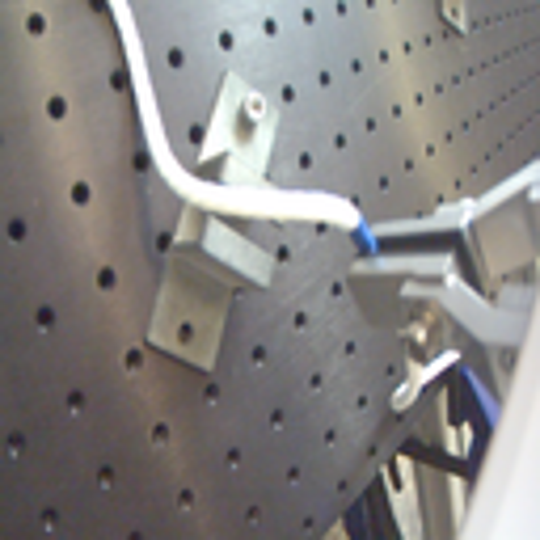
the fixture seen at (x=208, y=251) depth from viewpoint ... 6 inches
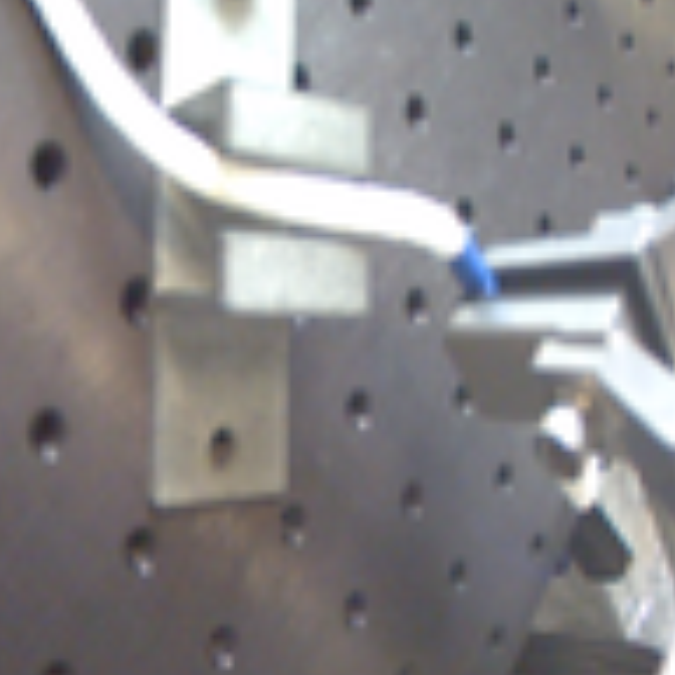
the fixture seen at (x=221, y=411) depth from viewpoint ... 5 inches
